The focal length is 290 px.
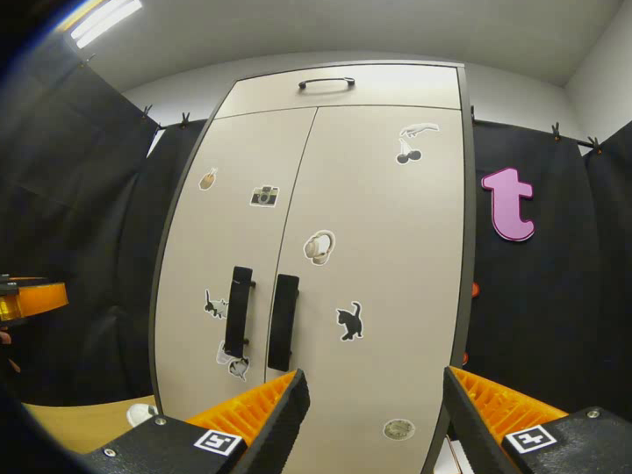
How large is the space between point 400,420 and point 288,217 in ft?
1.221

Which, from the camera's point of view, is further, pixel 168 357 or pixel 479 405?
pixel 168 357

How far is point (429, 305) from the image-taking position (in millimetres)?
325

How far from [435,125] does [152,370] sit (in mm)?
712

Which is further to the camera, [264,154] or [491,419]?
[264,154]

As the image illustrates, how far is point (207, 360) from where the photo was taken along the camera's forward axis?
40.6cm

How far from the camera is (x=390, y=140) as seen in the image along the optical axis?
414mm

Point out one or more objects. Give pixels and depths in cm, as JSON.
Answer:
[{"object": "small dark handle", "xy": [326, 82], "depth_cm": 51.1}, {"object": "shoe cabinet", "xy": [337, 289], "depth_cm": 37.1}]

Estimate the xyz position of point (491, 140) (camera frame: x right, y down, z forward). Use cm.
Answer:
(68.8, -46.0, 91.1)

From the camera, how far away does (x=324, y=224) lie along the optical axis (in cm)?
40.5

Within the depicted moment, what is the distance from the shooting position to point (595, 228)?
23.94 inches

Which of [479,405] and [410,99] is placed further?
[410,99]

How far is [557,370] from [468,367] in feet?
1.120

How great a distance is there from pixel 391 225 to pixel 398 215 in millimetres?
19

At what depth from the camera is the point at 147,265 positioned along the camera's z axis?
3.216 feet

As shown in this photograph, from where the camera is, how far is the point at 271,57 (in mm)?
2013

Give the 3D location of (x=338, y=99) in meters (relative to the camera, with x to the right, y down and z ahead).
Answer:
(0.030, -0.298, 0.481)

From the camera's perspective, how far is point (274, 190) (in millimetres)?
452
